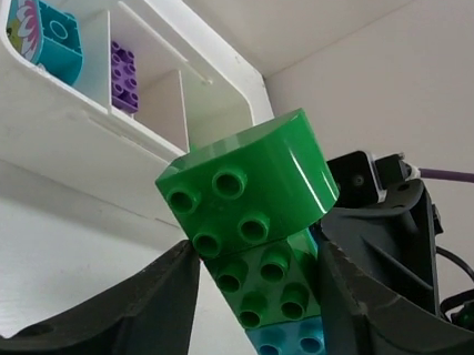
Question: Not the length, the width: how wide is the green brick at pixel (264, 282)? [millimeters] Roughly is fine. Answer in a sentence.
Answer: A gripper closing on the green brick at pixel (264, 282) needs an opening of about 32mm.

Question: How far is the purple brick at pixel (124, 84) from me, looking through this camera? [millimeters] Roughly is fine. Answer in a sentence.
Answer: Relative to the camera, the purple brick at pixel (124, 84) sits at a depth of 357mm.

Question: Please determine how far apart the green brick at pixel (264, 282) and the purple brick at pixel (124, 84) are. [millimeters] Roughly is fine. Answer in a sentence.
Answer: In the real scene, the green brick at pixel (264, 282) and the purple brick at pixel (124, 84) are separated by 280mm, point to point.

